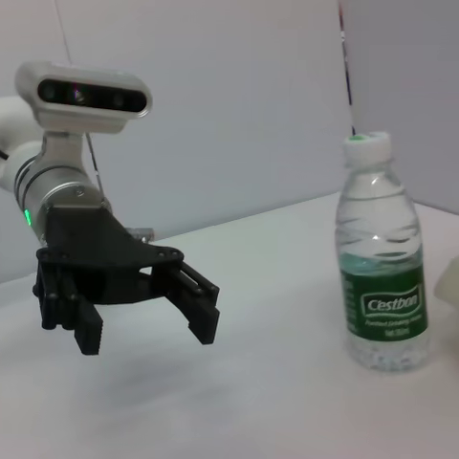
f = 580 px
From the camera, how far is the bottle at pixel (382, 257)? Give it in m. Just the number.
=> 0.415
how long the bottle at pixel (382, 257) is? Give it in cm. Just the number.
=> 17.9
